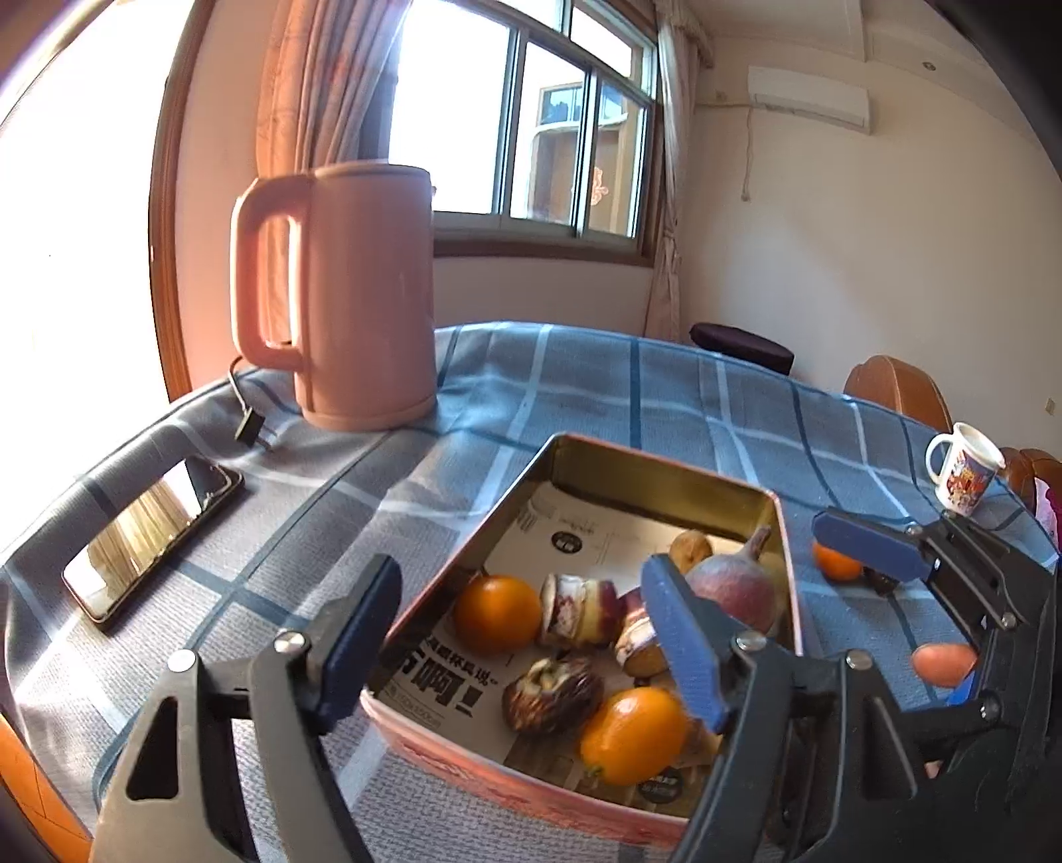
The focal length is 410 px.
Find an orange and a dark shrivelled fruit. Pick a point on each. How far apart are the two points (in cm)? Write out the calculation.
Orange: pixel (496, 613), depth ≈ 14.7 cm
Dark shrivelled fruit: pixel (552, 694), depth ≈ 11.8 cm
Difference across the image ≈ 2.7 cm
Depth difference = 14.7 - 11.8 = 2.9 cm
Total distance = √(difference across the image² + depth difference²) = √(2.7² + 2.9²) = 4.0 cm
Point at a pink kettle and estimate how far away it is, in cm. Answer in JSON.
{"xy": [362, 292], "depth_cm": 28.7}
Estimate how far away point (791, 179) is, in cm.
157.1
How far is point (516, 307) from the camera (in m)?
1.467
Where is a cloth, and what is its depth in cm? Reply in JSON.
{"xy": [597, 378], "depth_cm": 40.5}
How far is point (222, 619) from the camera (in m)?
0.147
